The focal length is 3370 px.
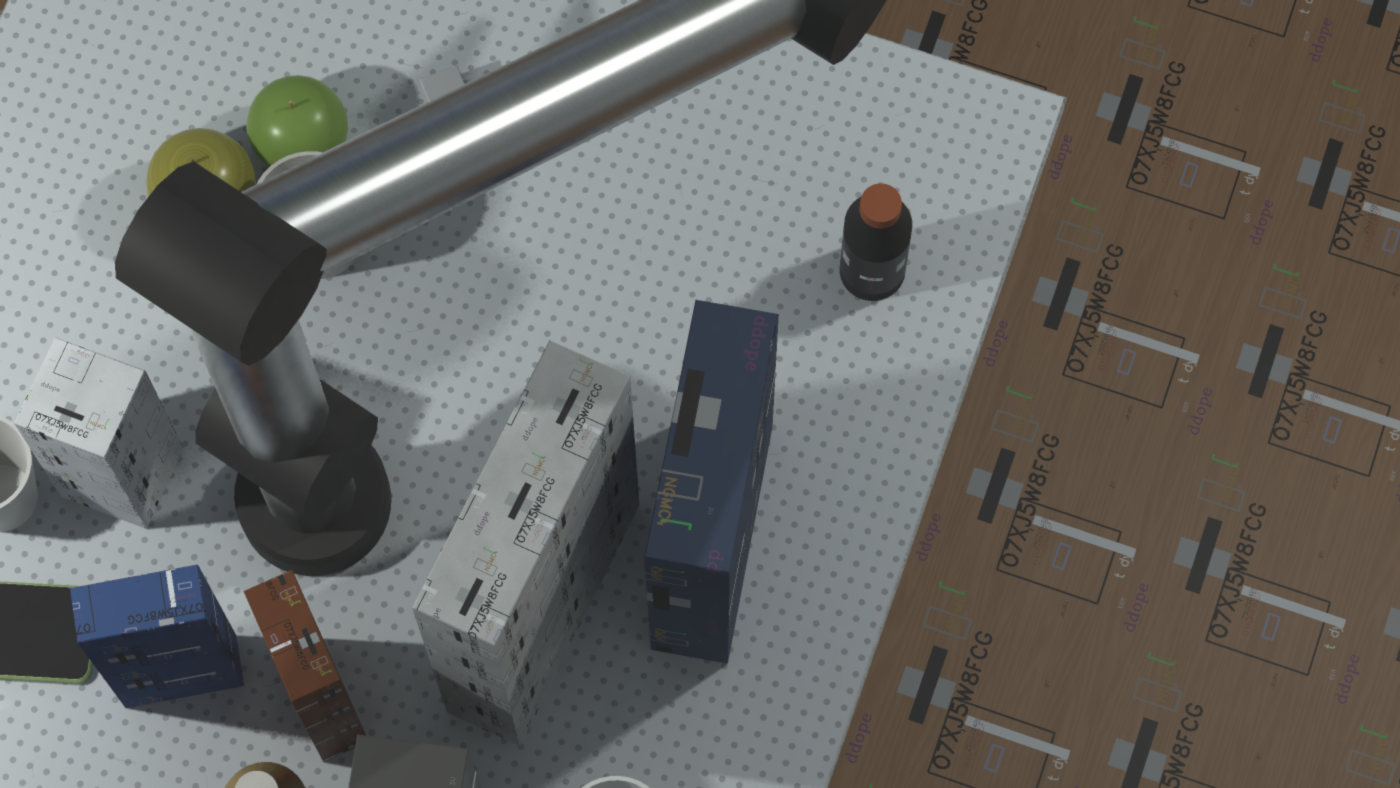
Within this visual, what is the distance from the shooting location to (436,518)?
2499mm

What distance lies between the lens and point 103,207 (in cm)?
257.7

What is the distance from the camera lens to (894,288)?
2.54 metres

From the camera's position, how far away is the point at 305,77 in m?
2.55

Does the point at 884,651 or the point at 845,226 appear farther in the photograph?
the point at 884,651

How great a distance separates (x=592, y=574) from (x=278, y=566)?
0.24 meters

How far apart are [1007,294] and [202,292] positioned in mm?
1495

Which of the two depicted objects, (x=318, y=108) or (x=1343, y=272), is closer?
(x=318, y=108)

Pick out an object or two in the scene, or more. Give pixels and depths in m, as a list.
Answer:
- box (157, 636): 2.291 m

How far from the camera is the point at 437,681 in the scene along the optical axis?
7.736ft

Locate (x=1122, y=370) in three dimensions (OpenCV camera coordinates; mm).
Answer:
(417, -23, 3324)

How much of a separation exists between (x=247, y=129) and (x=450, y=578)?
52.6 cm

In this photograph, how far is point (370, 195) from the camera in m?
2.04

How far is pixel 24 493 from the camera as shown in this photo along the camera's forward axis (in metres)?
2.43

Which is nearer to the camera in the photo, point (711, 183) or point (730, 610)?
point (730, 610)

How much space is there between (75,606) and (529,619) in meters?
0.31

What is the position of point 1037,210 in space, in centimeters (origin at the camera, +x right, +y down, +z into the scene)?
(33.8, -18.4, 337.7)

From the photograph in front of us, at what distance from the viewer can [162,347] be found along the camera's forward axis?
8.339ft
